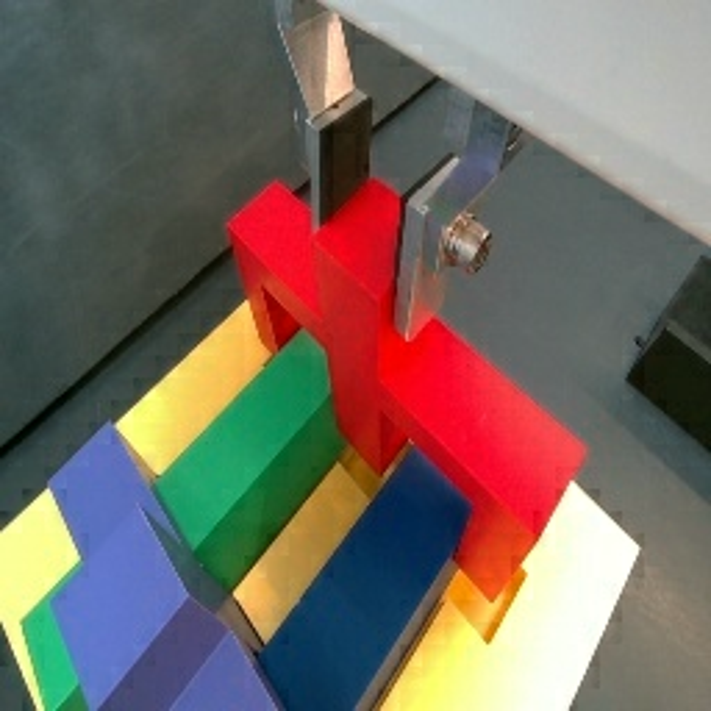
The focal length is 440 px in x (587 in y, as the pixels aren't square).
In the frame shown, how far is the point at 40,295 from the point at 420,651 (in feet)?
0.94

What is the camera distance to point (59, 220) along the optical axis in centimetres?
28.8

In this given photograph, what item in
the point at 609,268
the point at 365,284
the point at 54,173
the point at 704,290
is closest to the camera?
the point at 365,284

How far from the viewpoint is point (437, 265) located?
0.12 meters

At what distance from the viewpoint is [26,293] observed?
28.2cm

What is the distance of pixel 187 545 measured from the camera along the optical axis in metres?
0.17

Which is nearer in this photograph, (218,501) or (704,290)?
(218,501)

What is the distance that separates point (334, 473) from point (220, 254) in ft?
0.65

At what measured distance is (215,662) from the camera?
0.14 meters

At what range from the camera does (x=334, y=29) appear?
124 millimetres

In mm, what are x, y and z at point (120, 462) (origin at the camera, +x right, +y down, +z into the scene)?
(-93, 32, 178)

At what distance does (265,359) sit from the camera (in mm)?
254

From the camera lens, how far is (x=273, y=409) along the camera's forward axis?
0.20 metres

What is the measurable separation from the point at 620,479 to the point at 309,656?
231mm

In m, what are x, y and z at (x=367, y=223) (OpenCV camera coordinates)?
(0.007, -0.035, 0.150)

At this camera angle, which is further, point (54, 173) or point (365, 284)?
point (54, 173)

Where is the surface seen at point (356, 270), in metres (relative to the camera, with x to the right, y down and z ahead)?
(0.003, -0.021, 0.141)

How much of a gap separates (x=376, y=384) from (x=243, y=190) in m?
0.24

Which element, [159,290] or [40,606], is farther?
[159,290]

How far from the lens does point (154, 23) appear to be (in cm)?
30.9

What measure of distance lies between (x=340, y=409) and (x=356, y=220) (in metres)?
0.08

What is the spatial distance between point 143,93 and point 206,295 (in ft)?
0.38

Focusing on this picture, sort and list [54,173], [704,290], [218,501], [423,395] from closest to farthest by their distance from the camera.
1. [423,395]
2. [218,501]
3. [54,173]
4. [704,290]
